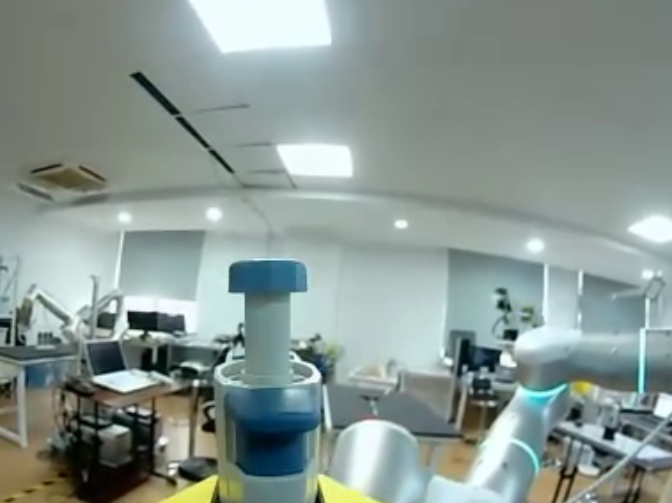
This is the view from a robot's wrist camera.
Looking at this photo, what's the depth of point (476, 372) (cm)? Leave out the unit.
474.1

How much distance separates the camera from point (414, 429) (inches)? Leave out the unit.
67.1

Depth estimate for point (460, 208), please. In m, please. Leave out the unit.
3.869

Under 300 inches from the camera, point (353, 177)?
Yes.

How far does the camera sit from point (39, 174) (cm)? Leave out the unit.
314.4

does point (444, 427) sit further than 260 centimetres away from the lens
No.

